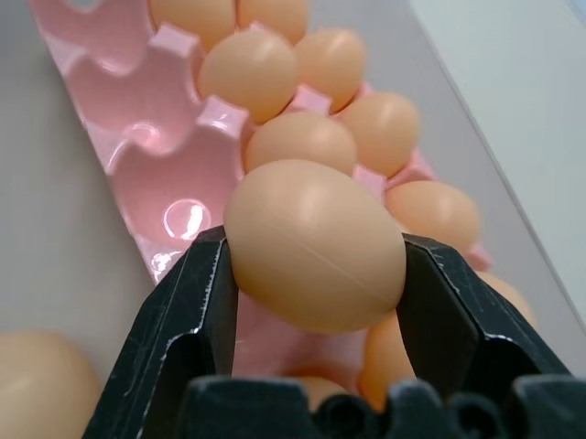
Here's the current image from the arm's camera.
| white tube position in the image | No white tube in view. |
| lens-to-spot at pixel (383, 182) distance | 0.16 metres. |
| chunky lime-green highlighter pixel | Not visible. |
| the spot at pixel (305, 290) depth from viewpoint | 0.08 metres. |
